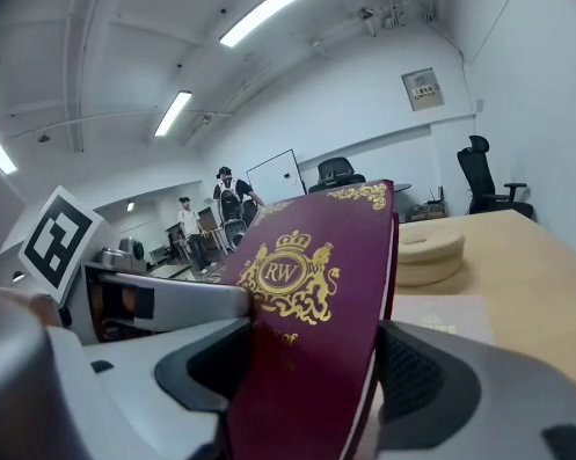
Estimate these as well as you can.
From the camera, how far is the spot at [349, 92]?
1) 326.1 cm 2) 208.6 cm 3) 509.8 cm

2

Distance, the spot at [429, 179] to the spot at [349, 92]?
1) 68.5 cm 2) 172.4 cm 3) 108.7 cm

2

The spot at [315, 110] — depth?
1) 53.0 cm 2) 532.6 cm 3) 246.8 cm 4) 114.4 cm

3

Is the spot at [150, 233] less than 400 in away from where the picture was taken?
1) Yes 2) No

1

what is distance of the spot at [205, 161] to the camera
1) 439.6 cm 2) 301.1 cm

1

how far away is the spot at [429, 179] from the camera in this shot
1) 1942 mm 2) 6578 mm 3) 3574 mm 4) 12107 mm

1

